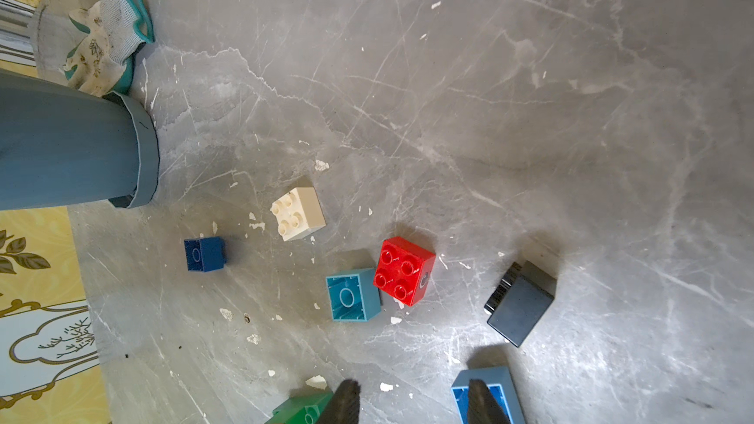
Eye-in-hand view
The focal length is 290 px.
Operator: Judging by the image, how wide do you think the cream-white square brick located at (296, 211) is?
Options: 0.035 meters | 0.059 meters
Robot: 0.035 meters
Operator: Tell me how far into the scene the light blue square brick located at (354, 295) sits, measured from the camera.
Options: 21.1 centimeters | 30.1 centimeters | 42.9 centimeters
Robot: 21.1 centimeters
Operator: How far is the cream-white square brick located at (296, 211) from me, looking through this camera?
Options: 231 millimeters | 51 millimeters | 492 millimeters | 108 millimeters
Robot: 231 millimeters
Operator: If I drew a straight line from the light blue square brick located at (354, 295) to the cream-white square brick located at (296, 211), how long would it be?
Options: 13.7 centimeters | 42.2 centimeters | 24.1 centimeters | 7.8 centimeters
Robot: 7.8 centimeters
